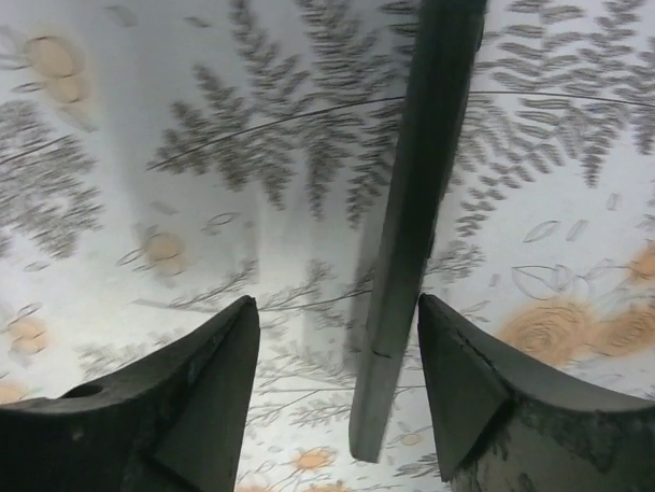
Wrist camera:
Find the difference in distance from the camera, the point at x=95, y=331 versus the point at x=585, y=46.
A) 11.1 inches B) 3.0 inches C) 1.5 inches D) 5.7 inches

C

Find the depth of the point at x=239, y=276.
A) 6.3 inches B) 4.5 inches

A

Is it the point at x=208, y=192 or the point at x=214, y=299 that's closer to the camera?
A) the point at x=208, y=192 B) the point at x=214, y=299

A

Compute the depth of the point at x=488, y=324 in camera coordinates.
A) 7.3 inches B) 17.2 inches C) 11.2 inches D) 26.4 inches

A

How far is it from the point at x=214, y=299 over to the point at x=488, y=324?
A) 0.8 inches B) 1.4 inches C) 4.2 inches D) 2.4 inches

C

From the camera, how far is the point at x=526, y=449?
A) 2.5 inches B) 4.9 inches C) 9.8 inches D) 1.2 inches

A

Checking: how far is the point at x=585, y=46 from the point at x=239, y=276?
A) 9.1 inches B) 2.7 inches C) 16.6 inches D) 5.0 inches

D

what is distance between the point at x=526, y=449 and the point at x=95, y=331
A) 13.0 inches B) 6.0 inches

B

